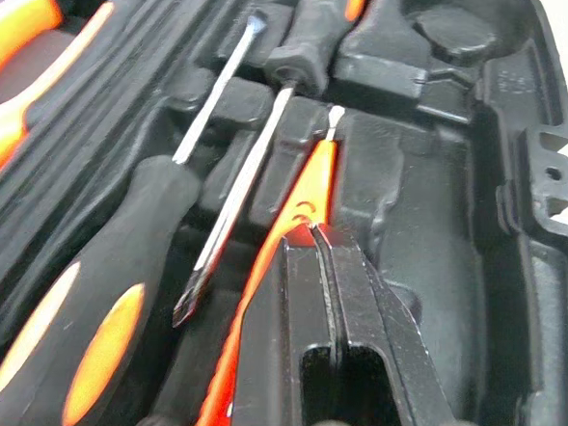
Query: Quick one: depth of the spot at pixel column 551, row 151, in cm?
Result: 11.9 centimetres.
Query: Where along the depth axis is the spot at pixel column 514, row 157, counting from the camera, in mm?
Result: 124 millimetres.
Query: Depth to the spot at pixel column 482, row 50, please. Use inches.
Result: 6.3 inches.
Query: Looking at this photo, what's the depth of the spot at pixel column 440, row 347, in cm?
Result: 10.5 centimetres.
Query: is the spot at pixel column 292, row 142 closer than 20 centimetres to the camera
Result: Yes.
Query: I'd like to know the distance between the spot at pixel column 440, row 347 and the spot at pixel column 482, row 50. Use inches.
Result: 5.0 inches.
